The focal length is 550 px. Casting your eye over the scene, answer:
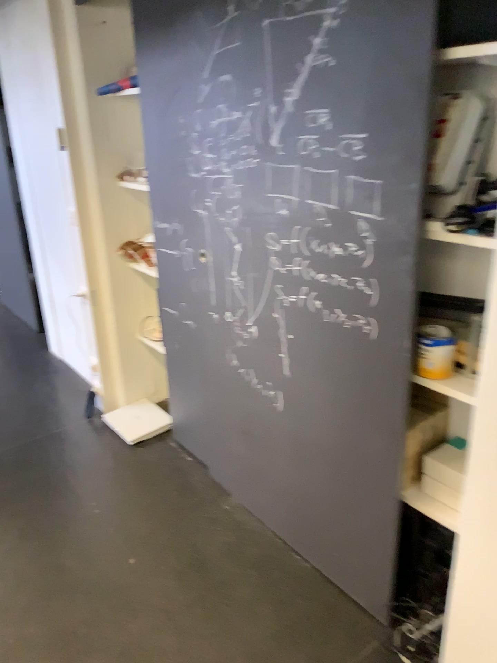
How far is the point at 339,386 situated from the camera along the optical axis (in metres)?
1.65

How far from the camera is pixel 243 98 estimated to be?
1.68 m

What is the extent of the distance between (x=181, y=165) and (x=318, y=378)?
989mm

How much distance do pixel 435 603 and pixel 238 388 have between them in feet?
3.21

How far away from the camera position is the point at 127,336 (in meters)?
2.98

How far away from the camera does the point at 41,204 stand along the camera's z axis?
135 inches

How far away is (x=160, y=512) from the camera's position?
2.29m

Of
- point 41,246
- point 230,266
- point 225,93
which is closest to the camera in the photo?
point 225,93

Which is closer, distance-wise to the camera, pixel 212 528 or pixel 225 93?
pixel 225 93

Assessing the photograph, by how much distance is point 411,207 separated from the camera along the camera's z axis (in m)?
1.29

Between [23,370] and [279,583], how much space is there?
2.41 m

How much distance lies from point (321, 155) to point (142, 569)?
1565 mm

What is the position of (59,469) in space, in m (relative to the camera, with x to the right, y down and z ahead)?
(-0.89, 0.69, 2.61)

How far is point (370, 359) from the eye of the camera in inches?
60.0

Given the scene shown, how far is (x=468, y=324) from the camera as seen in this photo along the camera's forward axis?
4.99 ft

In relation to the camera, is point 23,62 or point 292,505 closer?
point 292,505

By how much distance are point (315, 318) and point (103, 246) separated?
58.9 inches

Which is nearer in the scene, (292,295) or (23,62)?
(292,295)

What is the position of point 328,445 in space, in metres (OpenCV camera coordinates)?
(0.26, 0.39, 1.76)

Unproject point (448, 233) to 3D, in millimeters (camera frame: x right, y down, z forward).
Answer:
(479, -218, 1312)

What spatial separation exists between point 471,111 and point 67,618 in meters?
1.95

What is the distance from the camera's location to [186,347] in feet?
8.02

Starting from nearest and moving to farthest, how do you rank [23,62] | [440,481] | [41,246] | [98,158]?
[440,481], [98,158], [23,62], [41,246]
